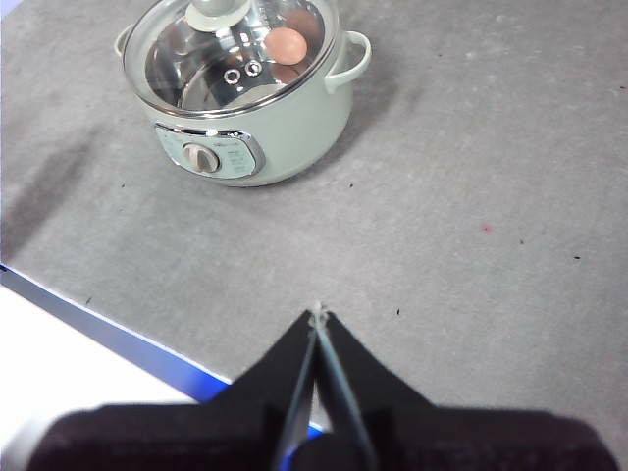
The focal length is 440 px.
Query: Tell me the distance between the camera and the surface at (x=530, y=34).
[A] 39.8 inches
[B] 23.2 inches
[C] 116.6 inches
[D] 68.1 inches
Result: B
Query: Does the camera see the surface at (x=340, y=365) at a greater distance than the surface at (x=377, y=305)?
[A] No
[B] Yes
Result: A
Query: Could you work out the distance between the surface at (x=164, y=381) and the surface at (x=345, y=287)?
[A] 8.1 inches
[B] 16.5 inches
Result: A
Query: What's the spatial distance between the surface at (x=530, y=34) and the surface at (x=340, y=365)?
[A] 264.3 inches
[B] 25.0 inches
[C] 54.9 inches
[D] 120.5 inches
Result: B
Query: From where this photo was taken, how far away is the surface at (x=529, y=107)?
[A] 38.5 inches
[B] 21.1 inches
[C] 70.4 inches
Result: B
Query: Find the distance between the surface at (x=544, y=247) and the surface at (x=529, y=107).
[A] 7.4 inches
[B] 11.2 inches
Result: A
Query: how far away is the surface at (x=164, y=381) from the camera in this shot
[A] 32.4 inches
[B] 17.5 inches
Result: B
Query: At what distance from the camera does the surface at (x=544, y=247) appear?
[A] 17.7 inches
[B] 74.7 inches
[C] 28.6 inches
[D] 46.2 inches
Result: A
